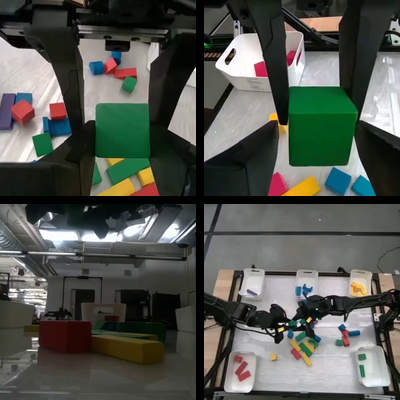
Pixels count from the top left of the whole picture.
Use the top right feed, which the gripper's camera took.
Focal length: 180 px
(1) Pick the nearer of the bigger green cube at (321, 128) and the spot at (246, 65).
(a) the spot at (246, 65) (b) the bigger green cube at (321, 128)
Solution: (b) the bigger green cube at (321, 128)
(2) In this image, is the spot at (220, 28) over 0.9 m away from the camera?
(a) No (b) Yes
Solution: (b) Yes
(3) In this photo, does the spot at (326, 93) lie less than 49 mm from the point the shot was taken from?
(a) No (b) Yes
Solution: (a) No
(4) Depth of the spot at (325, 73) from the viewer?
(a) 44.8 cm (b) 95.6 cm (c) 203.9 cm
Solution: (a) 44.8 cm
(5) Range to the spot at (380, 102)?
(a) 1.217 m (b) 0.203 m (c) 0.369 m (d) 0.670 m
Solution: (c) 0.369 m
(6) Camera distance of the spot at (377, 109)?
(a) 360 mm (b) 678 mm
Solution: (a) 360 mm
